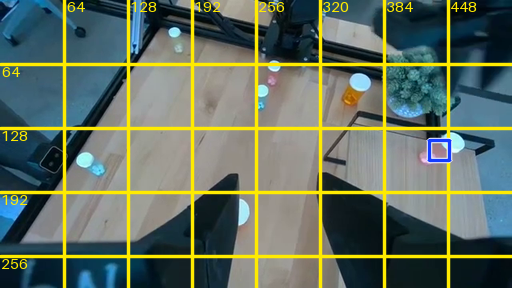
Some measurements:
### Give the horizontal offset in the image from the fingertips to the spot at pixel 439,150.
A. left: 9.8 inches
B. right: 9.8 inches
B.

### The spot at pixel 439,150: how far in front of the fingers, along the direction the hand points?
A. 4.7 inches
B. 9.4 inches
B.

